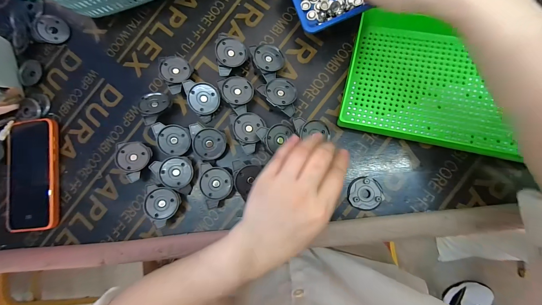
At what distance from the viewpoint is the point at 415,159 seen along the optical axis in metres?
0.29

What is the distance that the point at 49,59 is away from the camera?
0.38 metres

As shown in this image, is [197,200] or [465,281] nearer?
[197,200]

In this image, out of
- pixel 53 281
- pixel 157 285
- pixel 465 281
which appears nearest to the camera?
pixel 157 285

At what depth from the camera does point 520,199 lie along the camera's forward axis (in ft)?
0.74

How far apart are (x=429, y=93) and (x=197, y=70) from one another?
31.6 centimetres

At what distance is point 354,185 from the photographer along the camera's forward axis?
0.975 feet

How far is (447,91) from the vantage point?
28.8 centimetres

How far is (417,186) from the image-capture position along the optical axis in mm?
291

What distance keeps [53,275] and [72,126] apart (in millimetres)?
1293

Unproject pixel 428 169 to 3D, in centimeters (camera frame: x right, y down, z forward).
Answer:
(19.9, 2.1, 29.3)

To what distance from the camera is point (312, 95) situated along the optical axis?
32.3 cm

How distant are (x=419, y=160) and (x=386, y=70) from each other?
12.2 cm

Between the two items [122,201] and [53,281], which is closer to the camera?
[122,201]

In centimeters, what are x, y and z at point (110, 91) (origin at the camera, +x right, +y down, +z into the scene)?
(-25.2, -9.6, 36.5)

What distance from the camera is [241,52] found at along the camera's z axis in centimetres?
32.8

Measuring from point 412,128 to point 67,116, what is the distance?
1.661ft

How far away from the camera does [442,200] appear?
0.935 feet

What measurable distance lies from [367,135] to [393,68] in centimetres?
9.2

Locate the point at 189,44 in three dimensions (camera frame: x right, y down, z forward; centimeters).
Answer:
(-12.4, -16.4, 35.4)

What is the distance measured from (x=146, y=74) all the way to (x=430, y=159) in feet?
1.38

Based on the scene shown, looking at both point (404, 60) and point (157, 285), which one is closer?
point (157, 285)

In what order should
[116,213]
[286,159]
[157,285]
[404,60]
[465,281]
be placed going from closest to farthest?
[286,159] → [157,285] → [404,60] → [116,213] → [465,281]
